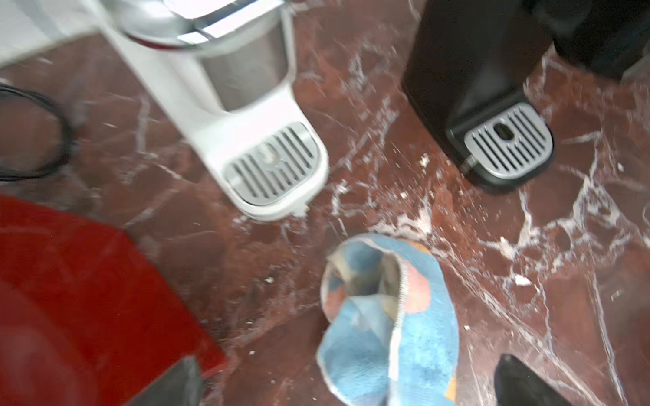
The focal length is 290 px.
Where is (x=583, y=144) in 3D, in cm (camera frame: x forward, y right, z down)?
(34.4, 32.8, -6.9)

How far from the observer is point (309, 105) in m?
0.38

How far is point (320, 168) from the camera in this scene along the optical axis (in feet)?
1.05

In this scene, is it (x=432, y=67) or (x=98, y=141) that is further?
(x=98, y=141)

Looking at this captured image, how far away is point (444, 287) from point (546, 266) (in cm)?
15.5

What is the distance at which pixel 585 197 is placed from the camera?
1.054ft

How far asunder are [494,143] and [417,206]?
0.11 m

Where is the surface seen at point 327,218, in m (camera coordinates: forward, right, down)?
(0.326, 0.005, 0.016)

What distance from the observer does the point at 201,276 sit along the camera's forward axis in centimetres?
31.0

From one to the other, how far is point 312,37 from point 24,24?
38.5 cm

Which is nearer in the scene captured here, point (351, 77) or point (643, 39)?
point (643, 39)

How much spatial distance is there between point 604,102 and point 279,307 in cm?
48.2

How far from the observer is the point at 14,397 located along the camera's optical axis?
0.430 ft

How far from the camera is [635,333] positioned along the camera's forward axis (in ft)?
0.89

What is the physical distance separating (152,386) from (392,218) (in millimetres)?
272

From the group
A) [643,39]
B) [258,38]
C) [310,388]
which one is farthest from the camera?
[310,388]

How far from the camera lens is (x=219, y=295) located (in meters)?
0.30

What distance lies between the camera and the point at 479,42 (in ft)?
0.82

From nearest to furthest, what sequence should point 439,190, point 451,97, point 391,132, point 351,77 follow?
point 451,97 < point 439,190 < point 391,132 < point 351,77

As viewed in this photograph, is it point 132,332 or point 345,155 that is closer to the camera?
point 132,332

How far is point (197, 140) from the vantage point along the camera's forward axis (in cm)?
29.9

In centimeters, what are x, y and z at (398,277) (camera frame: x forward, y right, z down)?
(23.2, 6.1, 5.7)

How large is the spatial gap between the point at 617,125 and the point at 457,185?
237mm
